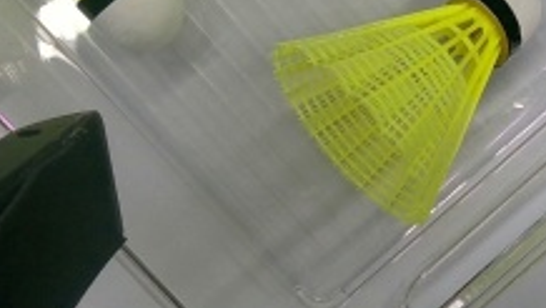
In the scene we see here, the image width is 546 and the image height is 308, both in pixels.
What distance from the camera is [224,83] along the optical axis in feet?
0.634

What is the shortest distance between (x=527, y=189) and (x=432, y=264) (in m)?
0.045

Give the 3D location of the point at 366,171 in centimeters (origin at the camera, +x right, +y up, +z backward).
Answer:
(3.2, -0.6, -18.3)

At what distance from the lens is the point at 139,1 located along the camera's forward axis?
0.543 feet

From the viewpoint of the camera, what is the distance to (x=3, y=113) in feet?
0.660

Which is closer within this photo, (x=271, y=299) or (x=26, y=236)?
(x=26, y=236)

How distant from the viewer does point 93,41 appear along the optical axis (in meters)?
0.196

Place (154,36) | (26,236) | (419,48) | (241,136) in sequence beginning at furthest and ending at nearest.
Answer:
(241,136) > (154,36) > (419,48) > (26,236)

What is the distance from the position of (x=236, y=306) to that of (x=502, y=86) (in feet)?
0.408

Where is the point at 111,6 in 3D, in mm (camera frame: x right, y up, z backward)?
(-45, 42, -165)

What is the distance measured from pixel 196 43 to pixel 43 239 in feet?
0.417

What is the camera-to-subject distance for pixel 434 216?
0.191m

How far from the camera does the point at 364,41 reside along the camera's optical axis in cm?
15.0

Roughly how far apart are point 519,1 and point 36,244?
0.144 meters

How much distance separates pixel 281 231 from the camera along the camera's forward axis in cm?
19.7

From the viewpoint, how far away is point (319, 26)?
18.8cm

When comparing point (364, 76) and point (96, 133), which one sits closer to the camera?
point (96, 133)

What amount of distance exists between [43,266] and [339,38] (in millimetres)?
102

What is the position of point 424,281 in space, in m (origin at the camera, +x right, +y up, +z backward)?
(0.056, -0.047, -0.193)

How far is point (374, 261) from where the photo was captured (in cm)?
19.4

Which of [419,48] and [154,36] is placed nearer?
[419,48]

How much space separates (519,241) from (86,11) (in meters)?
0.163

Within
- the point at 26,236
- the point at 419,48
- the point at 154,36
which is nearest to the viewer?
the point at 26,236
